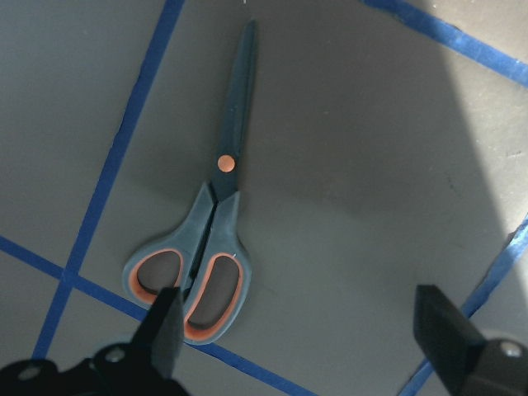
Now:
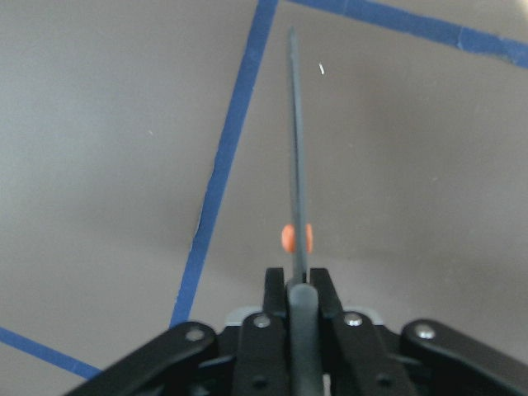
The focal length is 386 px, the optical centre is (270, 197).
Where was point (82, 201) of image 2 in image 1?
[15, 86]
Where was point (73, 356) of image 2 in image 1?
out of view
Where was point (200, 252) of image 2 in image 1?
[119, 148]
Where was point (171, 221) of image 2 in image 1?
[96, 116]
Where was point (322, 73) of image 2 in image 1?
[245, 3]
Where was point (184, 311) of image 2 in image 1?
[100, 199]
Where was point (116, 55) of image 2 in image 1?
out of view
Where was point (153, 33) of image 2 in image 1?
out of view
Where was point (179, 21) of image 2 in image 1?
out of view
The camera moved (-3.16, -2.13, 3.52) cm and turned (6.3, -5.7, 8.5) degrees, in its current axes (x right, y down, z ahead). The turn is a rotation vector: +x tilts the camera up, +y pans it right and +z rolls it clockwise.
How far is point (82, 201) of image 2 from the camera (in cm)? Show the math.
Match in image 1: (15, 86)
Lens distortion: small
Corrected for the turn = (15, 86) rotated by (-6.3, 5.7, -8.5) degrees = (62, 168)
Parallax in y = 168 − 201 = -33 px
Pixels from centre = 168 − 197 = -29 px
Depth = (focal length × move down − pixels from centre × move ahead) / parallax = (386 × (-2.13) − (-29) × 3.52) / (-33) = (-822.18 − (-102.08)) / (-33) = -720.1 / (-33) = 21.8 cm
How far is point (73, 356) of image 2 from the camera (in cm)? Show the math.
Match in image 1: out of view, so can't triangulate
Estimated depth ≈ 23.5 cm
